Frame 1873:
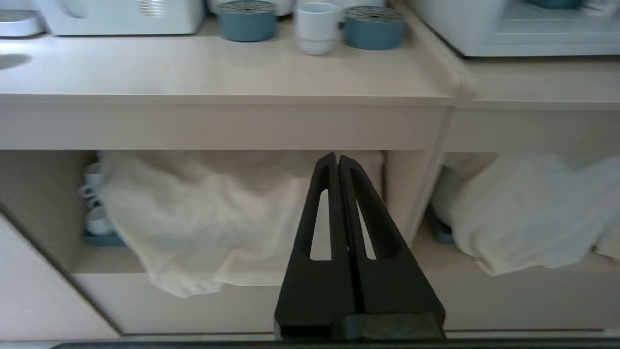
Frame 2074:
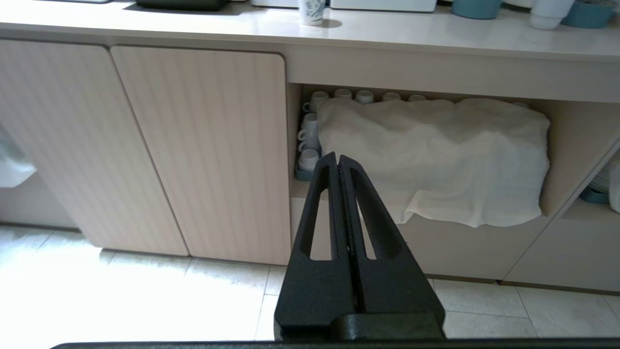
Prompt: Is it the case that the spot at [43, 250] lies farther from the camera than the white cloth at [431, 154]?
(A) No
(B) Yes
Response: (B)

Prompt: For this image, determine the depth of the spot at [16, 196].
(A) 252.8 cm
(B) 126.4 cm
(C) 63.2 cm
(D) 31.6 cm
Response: (B)

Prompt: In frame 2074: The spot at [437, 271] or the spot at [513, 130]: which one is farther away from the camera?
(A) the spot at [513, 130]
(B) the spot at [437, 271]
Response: (B)

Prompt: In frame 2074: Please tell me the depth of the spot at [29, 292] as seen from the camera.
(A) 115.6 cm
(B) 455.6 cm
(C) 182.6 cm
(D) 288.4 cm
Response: (A)

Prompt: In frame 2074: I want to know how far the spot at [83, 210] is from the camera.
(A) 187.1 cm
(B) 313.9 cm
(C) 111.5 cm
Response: (C)

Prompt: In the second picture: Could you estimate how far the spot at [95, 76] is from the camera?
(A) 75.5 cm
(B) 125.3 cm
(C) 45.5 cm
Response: (A)

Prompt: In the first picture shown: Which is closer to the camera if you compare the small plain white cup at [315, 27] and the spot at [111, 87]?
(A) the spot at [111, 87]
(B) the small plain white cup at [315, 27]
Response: (A)

